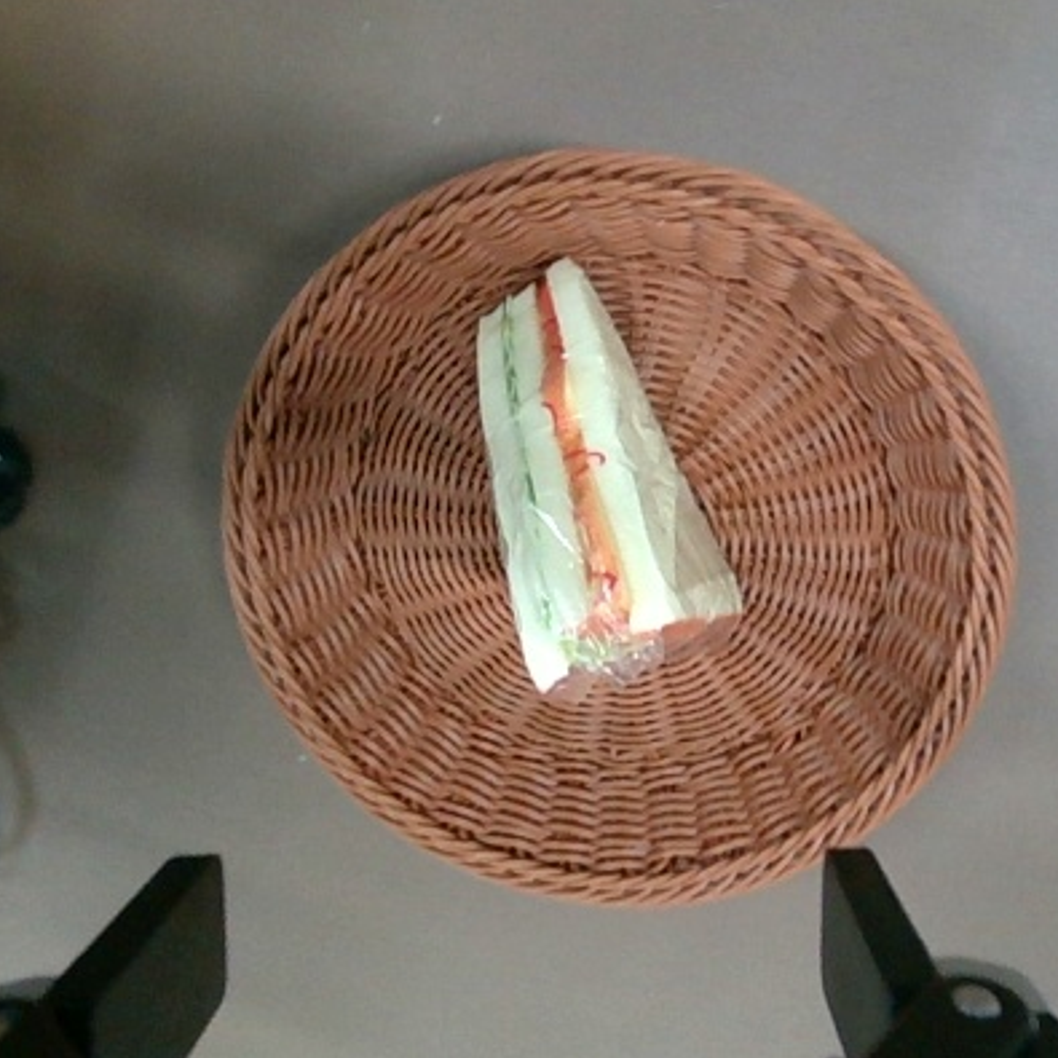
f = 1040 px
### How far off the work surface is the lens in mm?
411 mm

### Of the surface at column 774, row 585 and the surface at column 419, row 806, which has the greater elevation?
the surface at column 419, row 806

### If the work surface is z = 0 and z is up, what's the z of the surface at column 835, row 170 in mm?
0 mm

